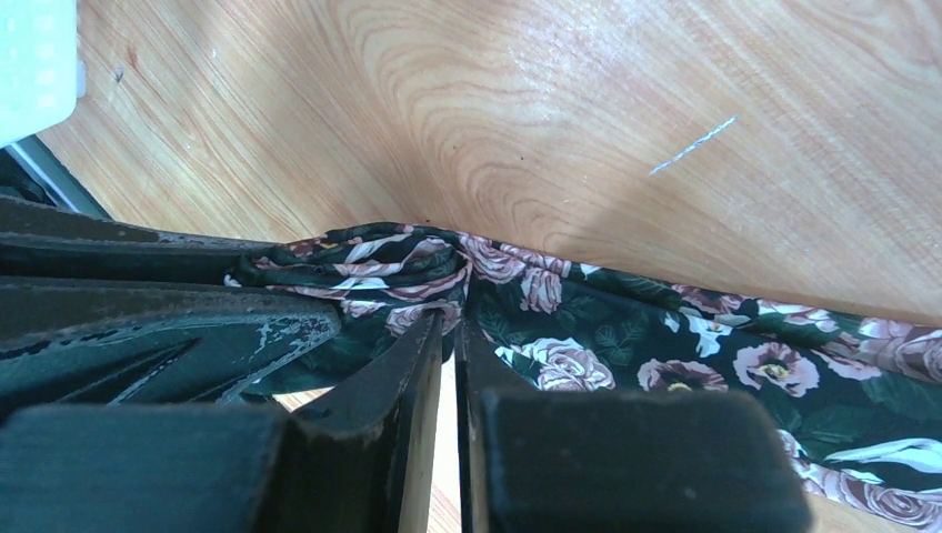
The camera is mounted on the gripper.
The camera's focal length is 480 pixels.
The rose-printed fabric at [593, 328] right of the gripper?

yes

